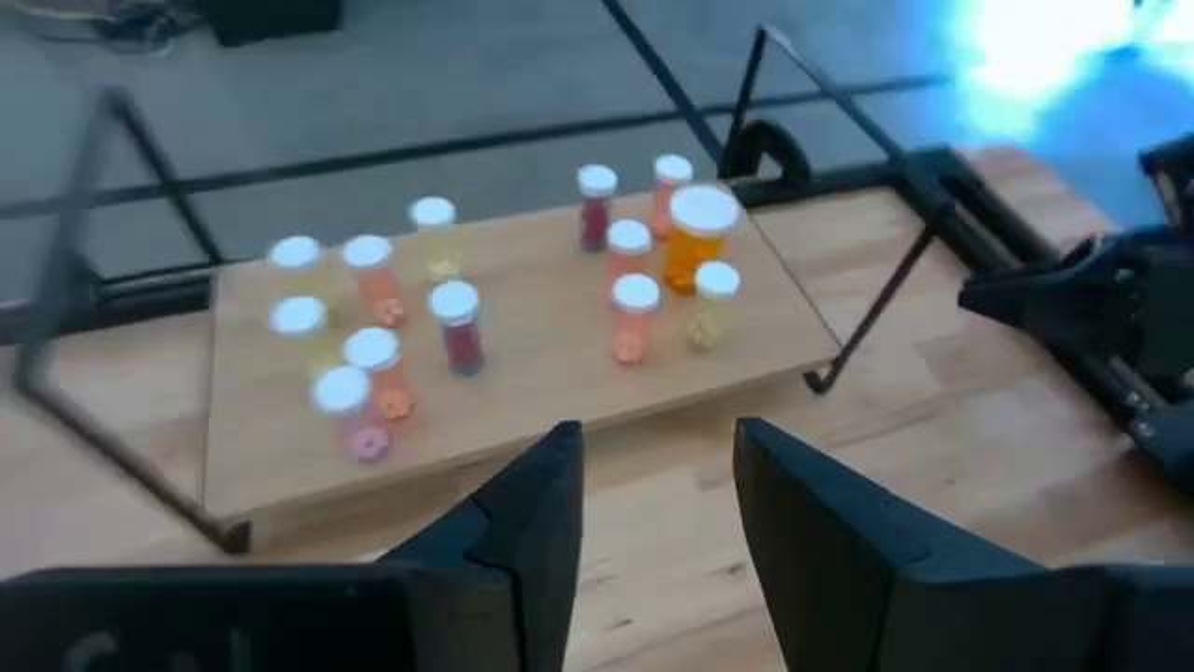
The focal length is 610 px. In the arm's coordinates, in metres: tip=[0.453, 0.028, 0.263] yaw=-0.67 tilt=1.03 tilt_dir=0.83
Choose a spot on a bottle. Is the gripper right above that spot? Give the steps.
Bottle: pixel (370, 346)
Going straight down, the gripper lands: below the picture
Offset right in the picture: about -0.114 m
Offset up in the picture: about 0.139 m
Picture right, in the arm's axes = (cos(yaw), sin(yaw)) = (cos(-0.67), sin(-0.67)) = (0.784, -0.621)
Picture up, in the arm's axes = (-sin(yaw), cos(yaw)) = (0.621, 0.784)
Move = offset right * picture right + offset up * picture up = -0.114 * (0.784, -0.621) + 0.139 * (0.621, 0.784) = (-0.003, 0.180) m
New position = tip + move = (0.453, 0.028) + (-0.003, 0.180) = (0.450, 0.208) m
Length of the move = sqrt((-0.003)^2 + 0.180^2) = 0.180 m
Lined up (within 0.02 m)? 0.180 >= 0.02, so no
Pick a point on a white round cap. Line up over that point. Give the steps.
White round cap: pixel (454, 301)
Going straight down, the gripper lands: below the picture
Offset right in the picture: about -0.078 m
Offset up in the picture: about 0.184 m
Picture right, in the arm's axes = (cos(yaw), sin(yaw)) = (cos(-0.67), sin(-0.67)) = (0.784, -0.621)
Picture up, in the arm's axes = (-sin(yaw), cos(yaw)) = (0.621, 0.784)
Move = offset right * picture right + offset up * picture up = -0.078 * (0.784, -0.621) + 0.184 * (0.621, 0.784) = (0.053, 0.193) m
New position = tip + move = (0.453, 0.028) + (0.053, 0.193) = (0.506, 0.221) m
Length of the move = sqrt(0.053^2 + 0.193^2) = 0.200 m
Lined up to begin with (within 0.02 m)? 0.200 >= 0.02, so no
